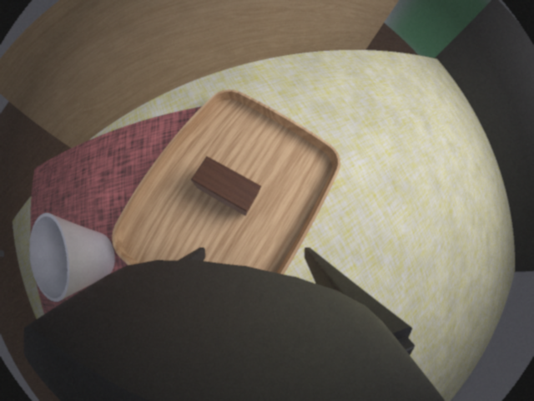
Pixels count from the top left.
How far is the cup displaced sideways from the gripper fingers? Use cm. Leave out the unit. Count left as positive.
15.2
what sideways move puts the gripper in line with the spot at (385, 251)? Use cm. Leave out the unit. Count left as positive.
-17.0
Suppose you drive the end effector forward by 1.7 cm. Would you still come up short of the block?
Yes
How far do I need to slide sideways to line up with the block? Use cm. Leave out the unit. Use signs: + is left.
2.6
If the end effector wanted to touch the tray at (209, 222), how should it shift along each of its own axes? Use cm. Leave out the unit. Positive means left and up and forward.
[5.0, 1.3, 5.2]
